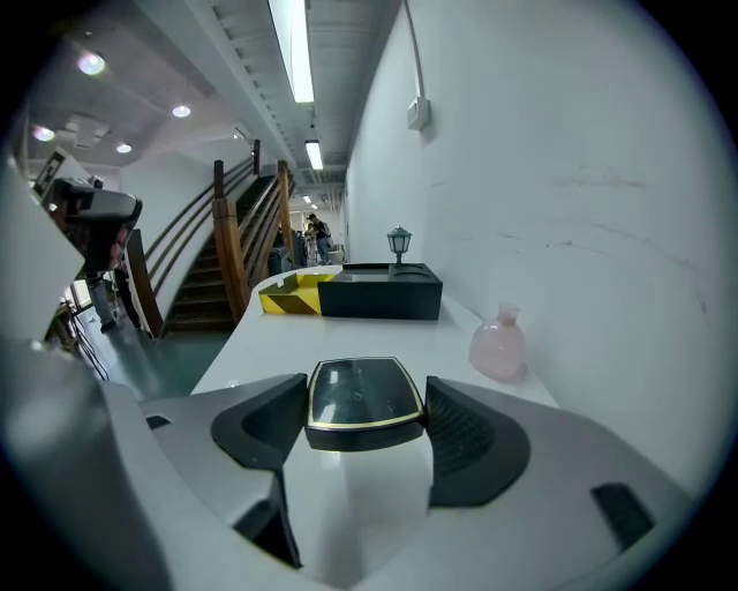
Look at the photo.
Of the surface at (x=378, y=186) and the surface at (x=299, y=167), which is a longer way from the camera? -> surface at (x=299, y=167)
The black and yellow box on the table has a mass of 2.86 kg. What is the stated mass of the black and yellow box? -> 2.86 kg
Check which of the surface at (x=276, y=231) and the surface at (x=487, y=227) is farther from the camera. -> surface at (x=276, y=231)
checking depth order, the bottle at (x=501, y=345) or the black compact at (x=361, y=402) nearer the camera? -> black compact
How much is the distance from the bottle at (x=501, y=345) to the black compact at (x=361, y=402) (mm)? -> 210
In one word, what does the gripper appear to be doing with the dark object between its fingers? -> Grasping
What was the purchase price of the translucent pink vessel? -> The photo cannot show that.
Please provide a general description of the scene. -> A gripper holds a dark, glossy object with a pale border above a long white table set against a white wall. On the table are a black and yellow open box and a translucent pink vessel, with a small lantern-shaped object nearby. A wooden staircase and people are visible in the background.
